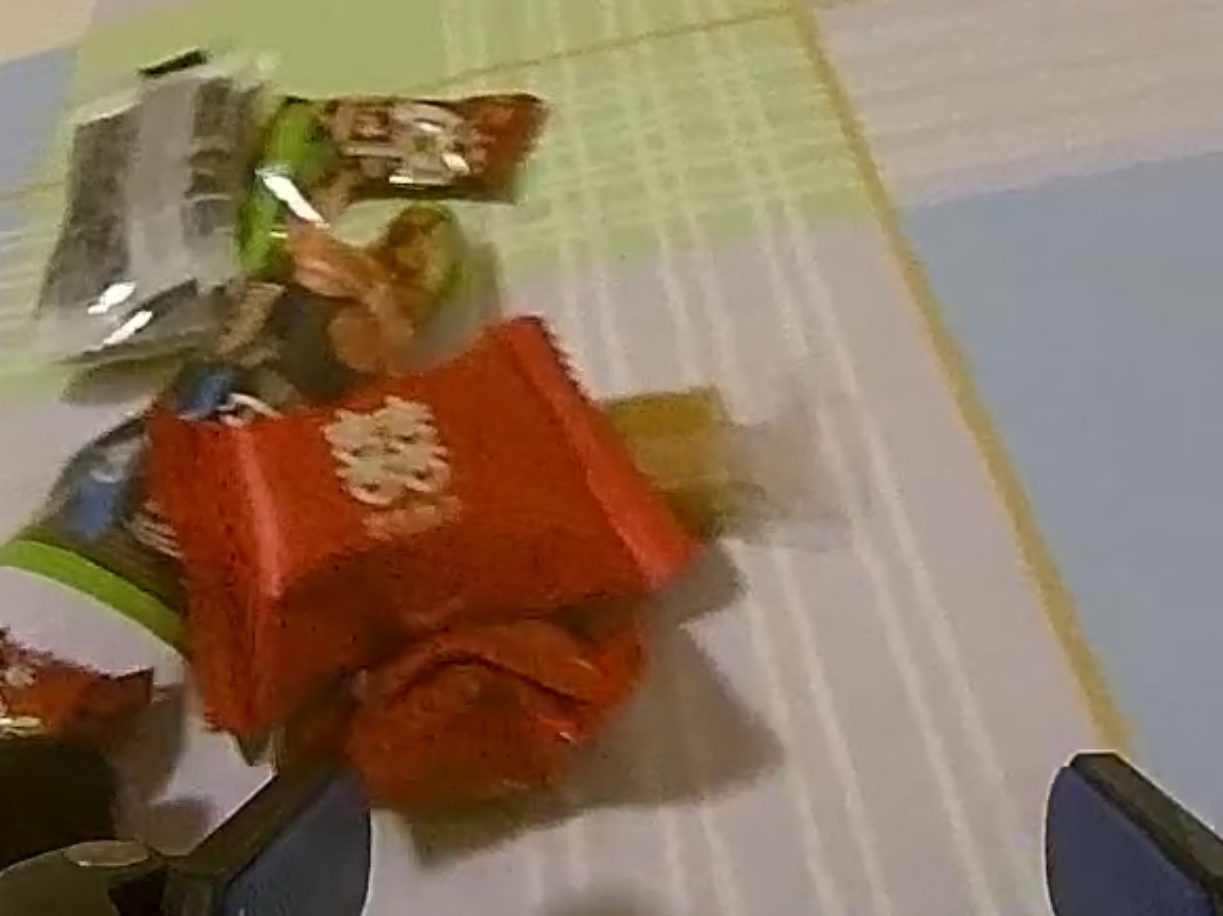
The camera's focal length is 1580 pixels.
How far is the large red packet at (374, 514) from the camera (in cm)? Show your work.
Real size ≈ 6.1 cm
Edges: (187, 580), (609, 433)
Apparent size = √((609 − 187)² + (580 − 433)²) = 447 px
Distance from the camera = focal length × real size ÷ apparent size = 1580 × 6.1 ÷ 447 = 21.6 cm
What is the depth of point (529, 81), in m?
0.33
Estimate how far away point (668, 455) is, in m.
0.23
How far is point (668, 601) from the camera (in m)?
0.22
